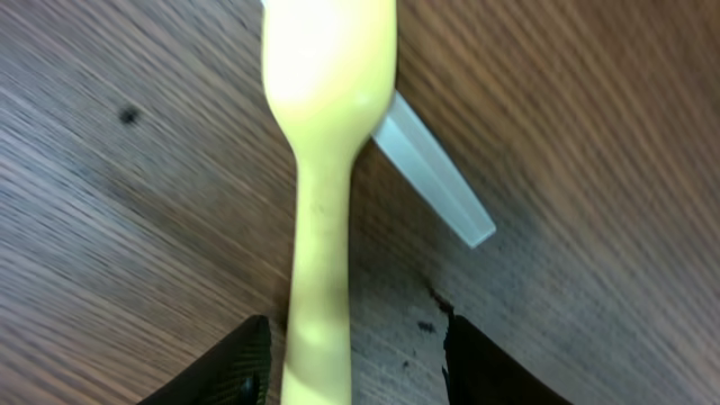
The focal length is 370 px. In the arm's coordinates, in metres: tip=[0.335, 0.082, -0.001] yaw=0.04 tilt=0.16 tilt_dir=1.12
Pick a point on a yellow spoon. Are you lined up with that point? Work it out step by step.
Yellow spoon: at (329, 37)
Spot straight below the gripper: (357, 326)
Error right in the image ≈ -0.006 m
Error up in the image ≈ 0.070 m
Image right, in the arm's axes = (cos(yaw), sin(yaw)) = (cos(0.04), sin(0.04)) = (0.999, 0.040)
Image up, in the arm's axes = (-sin(yaw), cos(yaw)) = (-0.040, 0.999)
Move = error right × image right + error up × image up = -0.006 × (0.999, 0.040) + 0.070 × (-0.040, 0.999) = (-0.009, 0.070) m
New position = tip + move = (0.335, 0.082) + (-0.009, 0.070) = (0.326, 0.152) m
Length of the move = √((-0.009)² + 0.070²) = 0.071 m
Lined up (within 0.02 m)? 0.071 ≥ 0.02, so no
